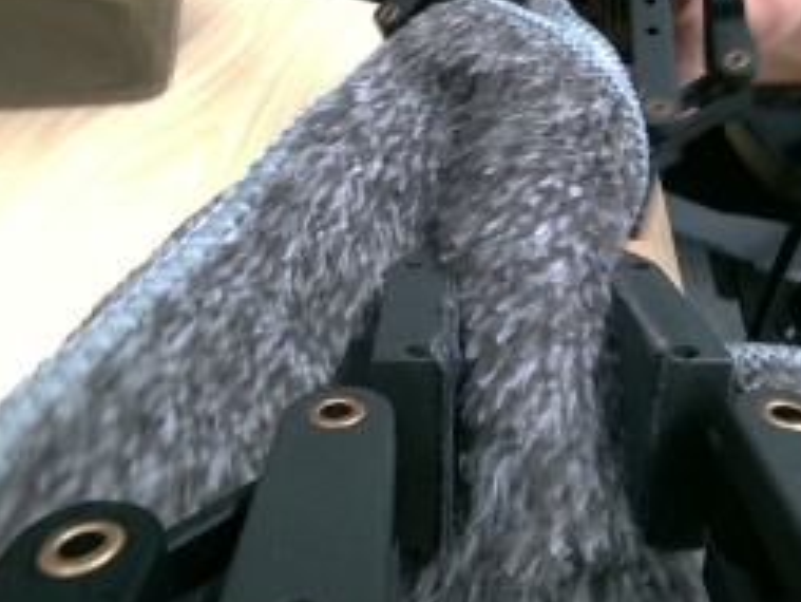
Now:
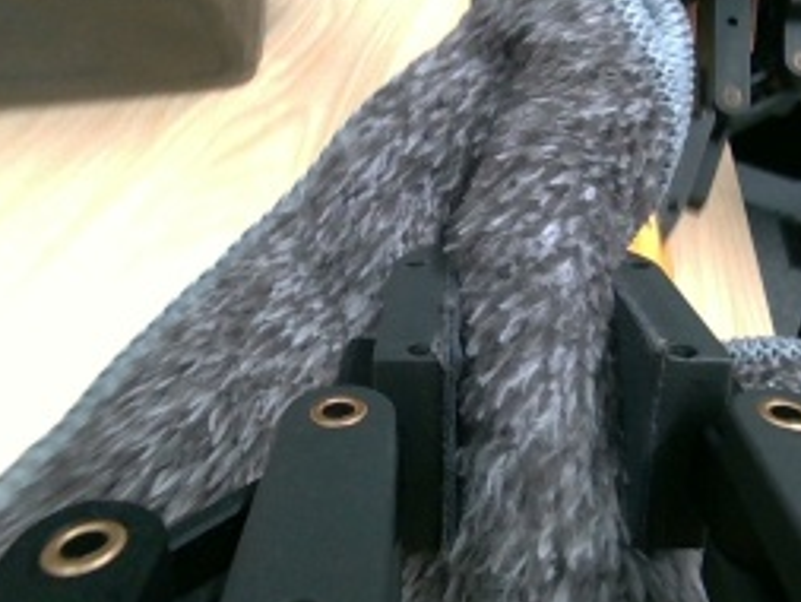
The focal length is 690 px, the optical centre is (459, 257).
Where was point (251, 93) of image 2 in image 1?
[160, 109]
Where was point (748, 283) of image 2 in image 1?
hidden
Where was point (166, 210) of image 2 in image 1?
[52, 235]
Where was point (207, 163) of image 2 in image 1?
[105, 183]
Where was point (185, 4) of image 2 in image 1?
[87, 10]
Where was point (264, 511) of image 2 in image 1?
on the gripper
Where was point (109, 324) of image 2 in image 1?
out of view
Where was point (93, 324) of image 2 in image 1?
out of view
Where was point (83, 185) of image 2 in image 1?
out of view
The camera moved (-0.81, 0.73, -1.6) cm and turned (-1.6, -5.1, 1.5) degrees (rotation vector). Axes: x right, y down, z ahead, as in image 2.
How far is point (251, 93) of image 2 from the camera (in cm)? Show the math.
In image 1: (160, 109)
Lens distortion: small
Without the rotation = (160, 109) rotated by (1.6, 5.1, -1.5) degrees = (225, 101)
Shift in x = 225 - 251 = -26 px
Pixels from centre = 225 - 459 = -234 px
Depth = (focal length × move right - pixels from centre × move ahead) / shift = (690 × (-0.81) - (-234) × (-1.6)) / (-26) = (-558.9 - 374.4) / (-26) = -933.3 / (-26) = 35.9 cm
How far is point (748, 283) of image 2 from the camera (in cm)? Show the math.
In image 1: hidden, so can't triangulate
Depth by eye ≈ 31.5 cm
